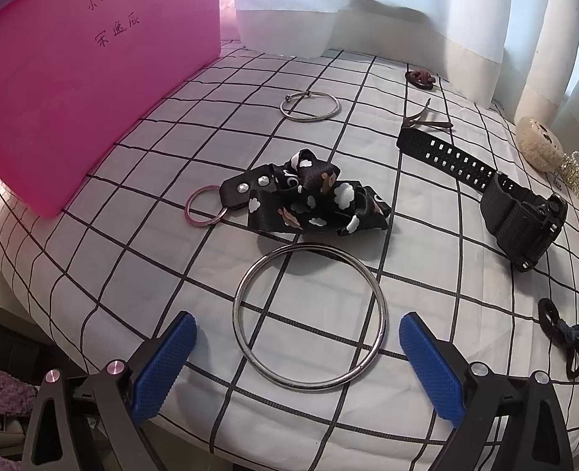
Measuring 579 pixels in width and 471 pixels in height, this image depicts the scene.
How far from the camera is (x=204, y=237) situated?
0.453 feet

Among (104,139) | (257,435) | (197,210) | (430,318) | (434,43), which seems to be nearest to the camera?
(257,435)

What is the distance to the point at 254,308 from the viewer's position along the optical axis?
0.117 metres

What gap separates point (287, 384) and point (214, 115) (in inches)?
8.24

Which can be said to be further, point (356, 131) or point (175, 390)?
point (356, 131)

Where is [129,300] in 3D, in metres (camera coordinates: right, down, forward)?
(-0.088, 0.035, 0.118)

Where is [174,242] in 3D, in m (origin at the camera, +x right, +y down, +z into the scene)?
(-0.066, 0.004, 0.137)

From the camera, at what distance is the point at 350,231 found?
0.123m

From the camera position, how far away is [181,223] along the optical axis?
0.143m

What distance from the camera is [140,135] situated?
7.68 inches

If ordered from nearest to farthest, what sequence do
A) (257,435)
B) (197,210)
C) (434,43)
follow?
(257,435), (197,210), (434,43)

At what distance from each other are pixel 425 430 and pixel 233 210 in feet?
0.514

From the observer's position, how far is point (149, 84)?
0.192 metres

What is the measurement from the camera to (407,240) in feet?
0.440

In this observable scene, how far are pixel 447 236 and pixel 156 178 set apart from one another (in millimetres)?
198

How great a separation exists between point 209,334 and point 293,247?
0.061 m

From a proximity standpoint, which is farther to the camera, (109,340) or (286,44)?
(286,44)

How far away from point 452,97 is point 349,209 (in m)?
0.250

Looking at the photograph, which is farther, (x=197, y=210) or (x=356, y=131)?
(x=356, y=131)

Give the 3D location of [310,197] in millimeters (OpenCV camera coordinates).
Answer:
(10, -19, 126)

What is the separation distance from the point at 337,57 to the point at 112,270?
1.109 ft

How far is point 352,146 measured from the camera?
6.87 inches

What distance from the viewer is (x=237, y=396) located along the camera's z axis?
9.6 cm
